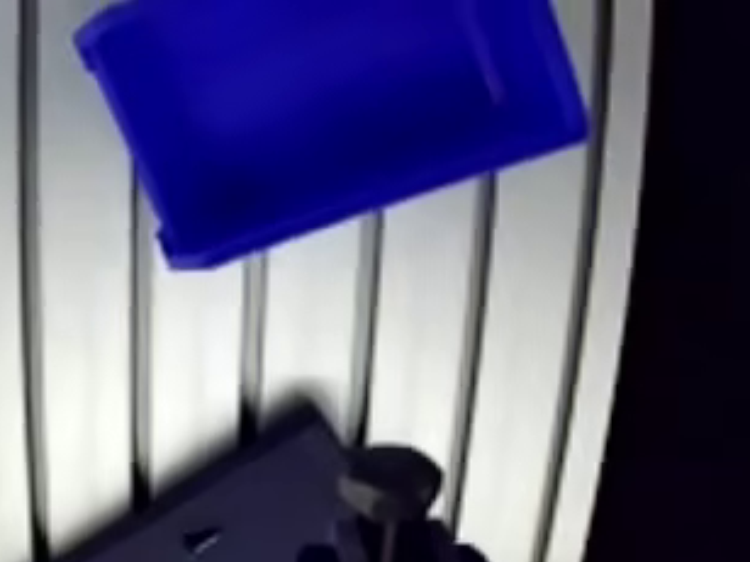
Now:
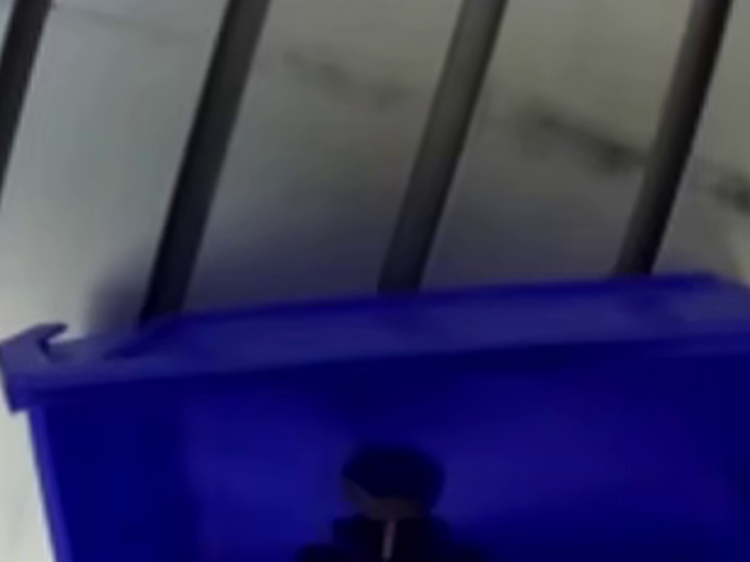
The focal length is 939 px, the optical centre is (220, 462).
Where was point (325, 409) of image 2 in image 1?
[244, 44]
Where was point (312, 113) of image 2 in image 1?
out of view
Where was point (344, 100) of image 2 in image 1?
out of view
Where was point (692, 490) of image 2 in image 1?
[453, 33]
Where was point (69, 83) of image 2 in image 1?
out of view
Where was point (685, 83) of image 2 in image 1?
out of view
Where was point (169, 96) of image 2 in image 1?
out of view
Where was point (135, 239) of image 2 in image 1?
out of view
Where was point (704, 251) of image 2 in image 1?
out of view
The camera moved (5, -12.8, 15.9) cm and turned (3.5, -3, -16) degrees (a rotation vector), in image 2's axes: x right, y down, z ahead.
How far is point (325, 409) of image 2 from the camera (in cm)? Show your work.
In image 1: (244, 44)
Lens distortion: too large to triangulate
Depth by eye ≈ 20.8 cm
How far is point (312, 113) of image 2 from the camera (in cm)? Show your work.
In image 1: out of view, so can't triangulate
Depth by eye ≈ 19.4 cm
